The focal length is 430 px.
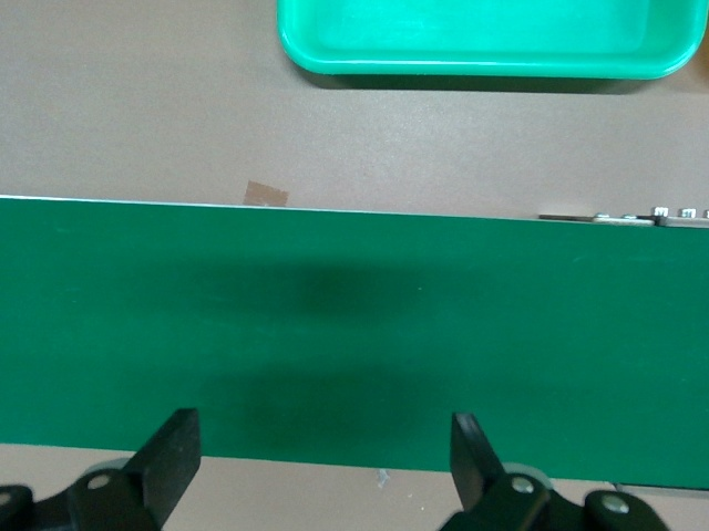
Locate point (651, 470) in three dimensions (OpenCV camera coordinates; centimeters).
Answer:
(16.9, 11.7, 24.3)

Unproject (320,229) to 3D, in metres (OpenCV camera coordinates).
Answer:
(-0.020, -0.020, 0.231)

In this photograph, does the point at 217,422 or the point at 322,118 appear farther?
the point at 322,118

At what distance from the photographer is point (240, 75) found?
0.942 ft

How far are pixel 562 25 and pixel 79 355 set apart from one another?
36.0 cm

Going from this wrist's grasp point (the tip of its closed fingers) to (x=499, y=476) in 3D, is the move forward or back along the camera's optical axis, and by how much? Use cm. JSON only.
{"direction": "back", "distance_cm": 5.0}

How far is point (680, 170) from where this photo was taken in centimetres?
28.5

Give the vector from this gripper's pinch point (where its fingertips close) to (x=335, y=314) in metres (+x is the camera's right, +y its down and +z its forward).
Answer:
(-0.001, -0.034, 0.073)

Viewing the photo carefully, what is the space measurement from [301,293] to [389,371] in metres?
0.065

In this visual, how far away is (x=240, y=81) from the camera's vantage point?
0.288m

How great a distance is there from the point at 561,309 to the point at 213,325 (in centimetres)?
19.2

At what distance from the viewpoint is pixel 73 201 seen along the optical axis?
0.234 metres

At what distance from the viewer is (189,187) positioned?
0.300 meters

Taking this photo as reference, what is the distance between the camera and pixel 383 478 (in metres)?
0.330

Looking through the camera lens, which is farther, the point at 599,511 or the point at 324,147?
the point at 324,147

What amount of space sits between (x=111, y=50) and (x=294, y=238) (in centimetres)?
19.6

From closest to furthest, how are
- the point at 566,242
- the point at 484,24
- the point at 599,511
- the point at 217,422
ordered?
the point at 599,511, the point at 566,242, the point at 217,422, the point at 484,24

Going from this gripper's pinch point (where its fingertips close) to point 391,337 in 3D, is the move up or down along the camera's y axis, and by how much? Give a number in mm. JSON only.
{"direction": "up", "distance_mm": 21}

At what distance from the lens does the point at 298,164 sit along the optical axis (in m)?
0.295

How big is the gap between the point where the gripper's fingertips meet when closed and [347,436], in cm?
9.0

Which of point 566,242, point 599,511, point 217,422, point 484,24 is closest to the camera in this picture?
point 599,511

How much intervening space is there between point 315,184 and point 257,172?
4.1 centimetres

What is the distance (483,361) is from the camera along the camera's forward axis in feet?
0.778

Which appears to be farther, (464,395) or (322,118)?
(322,118)

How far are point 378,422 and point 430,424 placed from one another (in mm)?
30

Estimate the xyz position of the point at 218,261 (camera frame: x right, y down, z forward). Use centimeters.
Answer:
(-7.6, -0.3, 23.5)

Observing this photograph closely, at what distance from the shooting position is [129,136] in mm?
297
